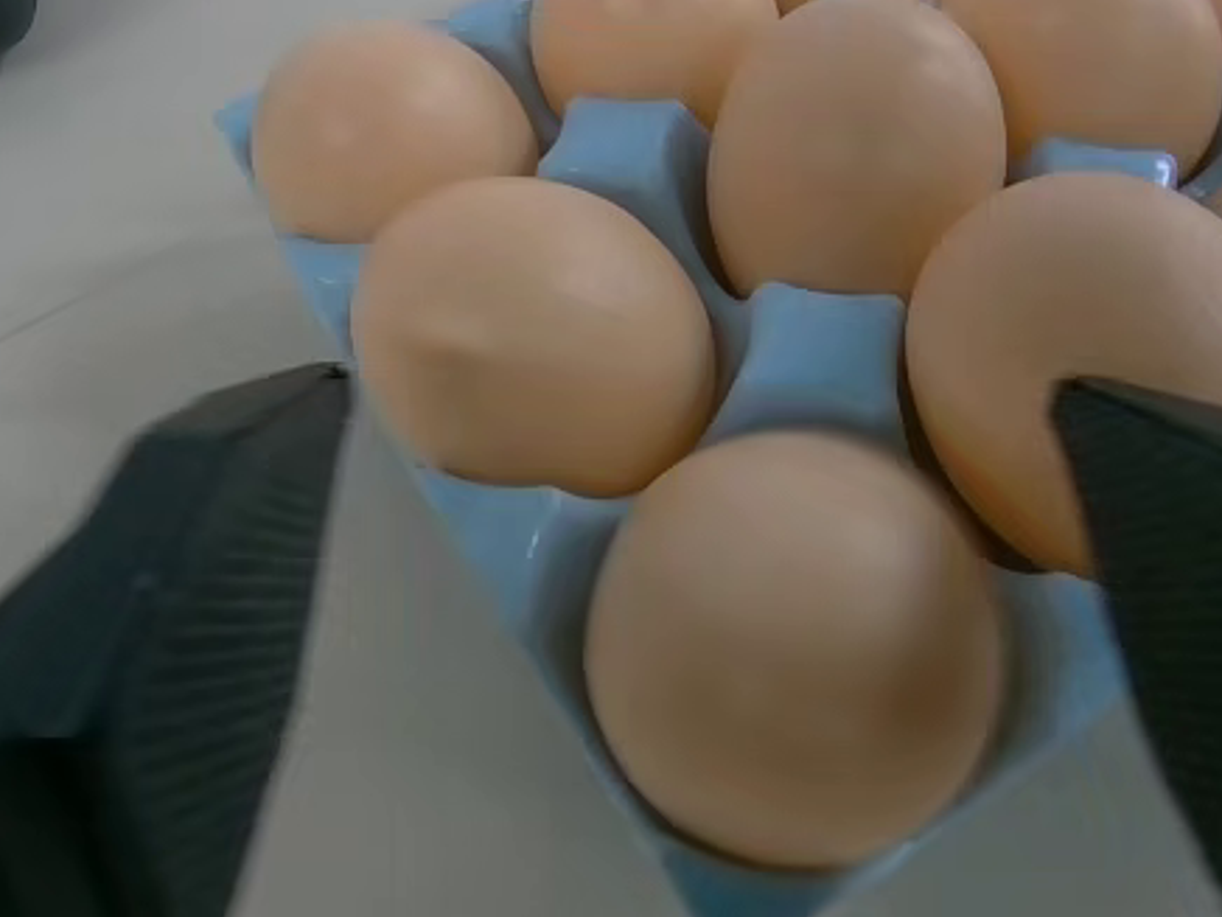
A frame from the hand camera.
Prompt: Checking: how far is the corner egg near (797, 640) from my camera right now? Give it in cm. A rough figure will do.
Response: Roughly 9 centimeters from the viewpoint.

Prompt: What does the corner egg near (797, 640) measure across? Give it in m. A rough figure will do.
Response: Maybe 0.04 meters.

